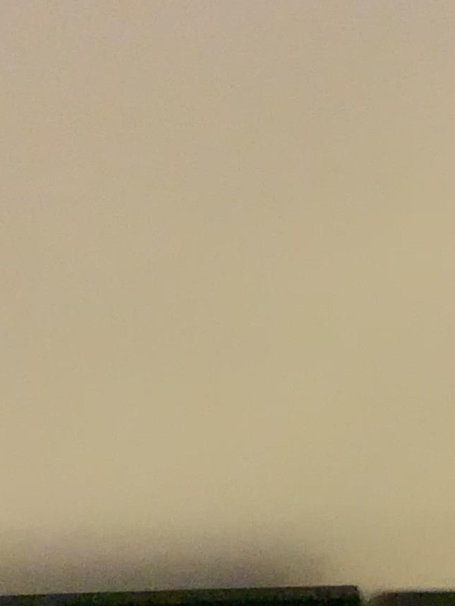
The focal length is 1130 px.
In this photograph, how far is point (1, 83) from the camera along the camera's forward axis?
101 centimetres

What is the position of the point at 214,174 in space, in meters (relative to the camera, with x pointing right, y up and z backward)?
(-0.01, 0.11, -1.02)

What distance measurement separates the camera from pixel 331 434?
1090 millimetres

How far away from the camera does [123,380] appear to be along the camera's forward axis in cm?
109

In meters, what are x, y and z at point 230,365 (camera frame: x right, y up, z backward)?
(0.00, -0.06, -1.07)

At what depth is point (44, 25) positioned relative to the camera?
0.99 m

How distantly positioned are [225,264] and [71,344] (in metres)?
0.17

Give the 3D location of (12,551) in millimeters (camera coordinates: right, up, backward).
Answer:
(-221, -255, -1160)

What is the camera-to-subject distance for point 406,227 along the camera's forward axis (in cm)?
102

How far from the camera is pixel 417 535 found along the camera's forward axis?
1.12 metres

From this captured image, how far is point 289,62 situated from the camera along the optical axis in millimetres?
981

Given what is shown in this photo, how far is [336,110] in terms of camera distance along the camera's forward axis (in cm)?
99

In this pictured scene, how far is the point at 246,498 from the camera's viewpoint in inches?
44.1
